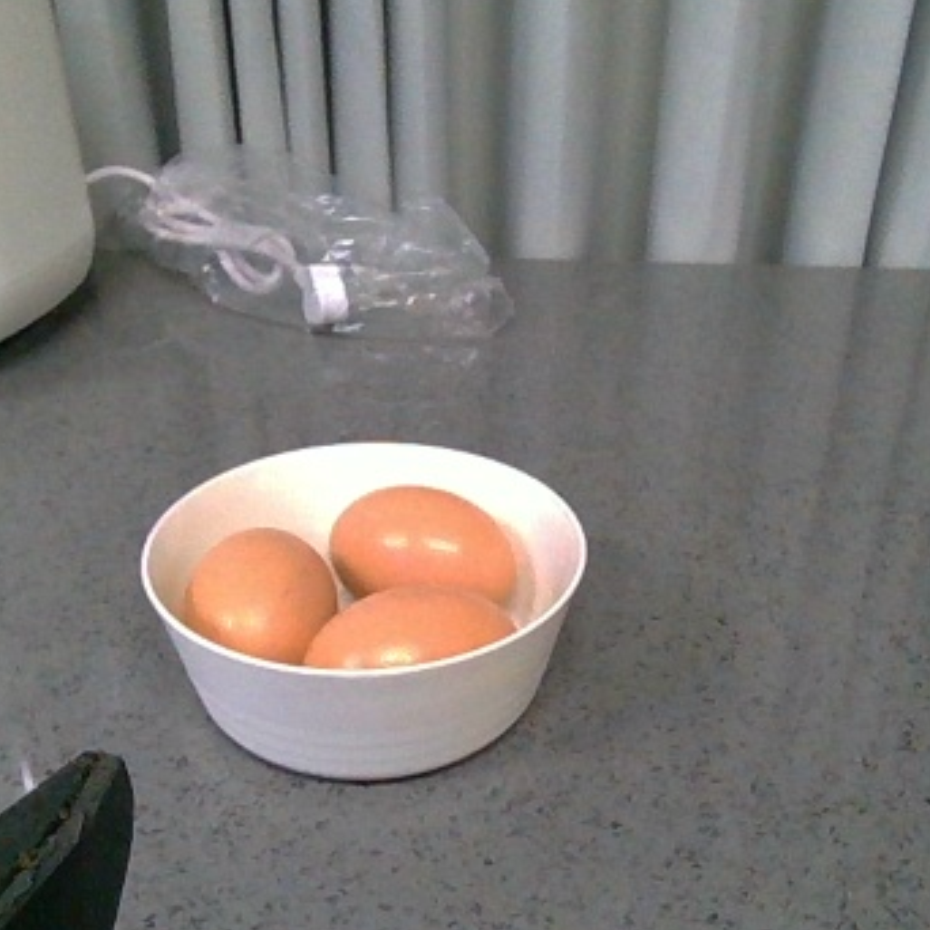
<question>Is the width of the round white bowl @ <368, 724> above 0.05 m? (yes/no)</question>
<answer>Yes.</answer>
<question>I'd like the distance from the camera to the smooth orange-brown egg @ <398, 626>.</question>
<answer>Around 0.266 m.</answer>
